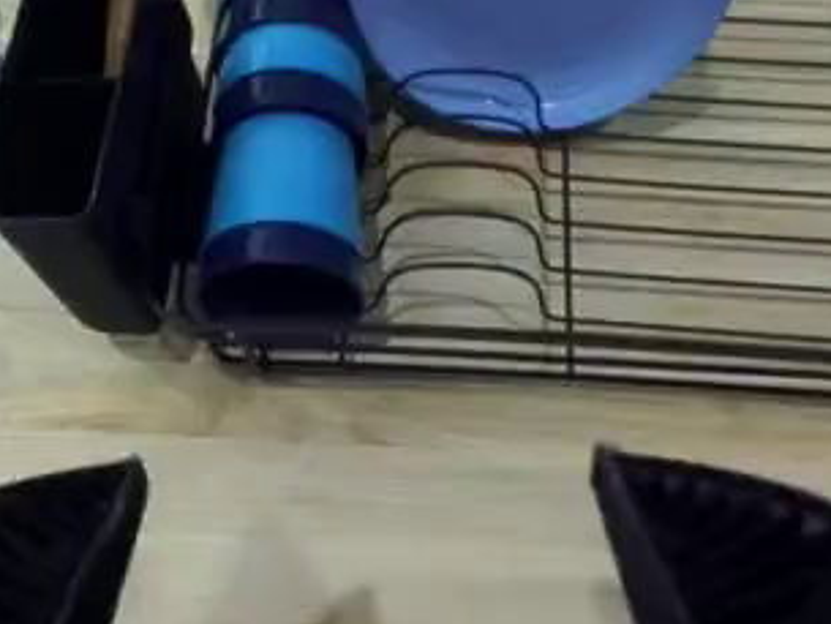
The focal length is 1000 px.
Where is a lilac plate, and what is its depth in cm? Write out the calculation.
Pixel: (562, 4)
Opposite edges: (358, 21), (717, 21)
Size in the image = 717 - 358 = 359 px
Actual size ≈ 17.0 cm
Depth = focal length · actual size / size in the image = 1000 · 17.0 / 359 = 47.4 cm
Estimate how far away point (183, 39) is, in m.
0.467
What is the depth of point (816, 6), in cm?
57.5
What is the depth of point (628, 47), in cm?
49.4
